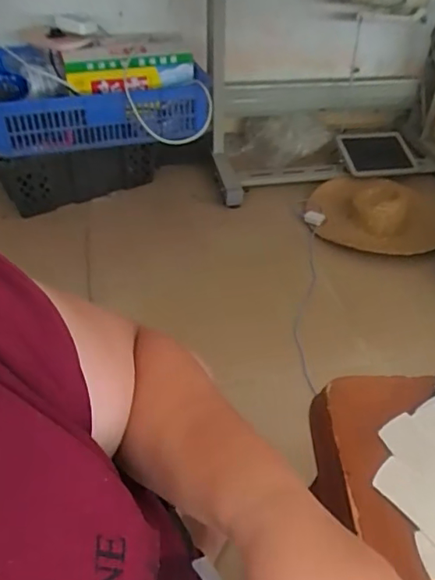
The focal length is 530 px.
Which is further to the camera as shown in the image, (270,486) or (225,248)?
(225,248)

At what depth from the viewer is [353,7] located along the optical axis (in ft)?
5.267

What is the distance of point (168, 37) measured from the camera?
148.8 centimetres

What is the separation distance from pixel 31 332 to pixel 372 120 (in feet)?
6.058

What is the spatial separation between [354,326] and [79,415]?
3.474ft

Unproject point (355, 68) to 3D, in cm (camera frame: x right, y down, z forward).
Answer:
(47.0, -75.5, 176.0)

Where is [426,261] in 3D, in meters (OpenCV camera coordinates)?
(0.552, -0.075, 1.370)

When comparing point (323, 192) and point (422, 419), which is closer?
point (422, 419)

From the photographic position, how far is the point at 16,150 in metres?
1.301

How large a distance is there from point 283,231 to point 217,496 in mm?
1236

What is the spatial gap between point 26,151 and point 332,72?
104.9 cm

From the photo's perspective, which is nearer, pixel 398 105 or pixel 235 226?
pixel 235 226

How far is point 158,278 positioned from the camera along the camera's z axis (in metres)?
1.540

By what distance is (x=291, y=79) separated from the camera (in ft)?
5.810

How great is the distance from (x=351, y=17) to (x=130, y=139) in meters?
0.846

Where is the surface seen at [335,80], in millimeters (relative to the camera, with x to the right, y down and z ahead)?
(405, -717, 1771)

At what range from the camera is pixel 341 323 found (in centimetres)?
128.6

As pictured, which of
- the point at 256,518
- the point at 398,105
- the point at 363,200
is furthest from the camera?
the point at 398,105

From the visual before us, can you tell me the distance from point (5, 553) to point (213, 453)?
0.430 ft

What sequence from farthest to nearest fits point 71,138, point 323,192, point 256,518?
point 323,192, point 71,138, point 256,518

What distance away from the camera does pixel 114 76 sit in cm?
136.7

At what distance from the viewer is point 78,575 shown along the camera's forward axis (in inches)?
10.05

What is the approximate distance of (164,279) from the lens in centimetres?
153.8
